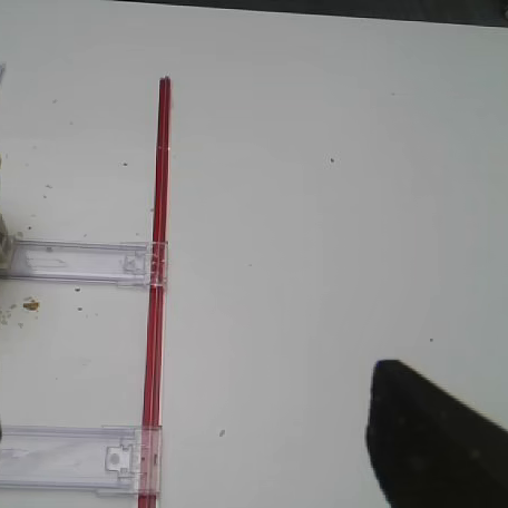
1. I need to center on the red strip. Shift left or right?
Left for the red strip.
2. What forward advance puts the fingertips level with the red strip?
Estimated 10.0 inches.
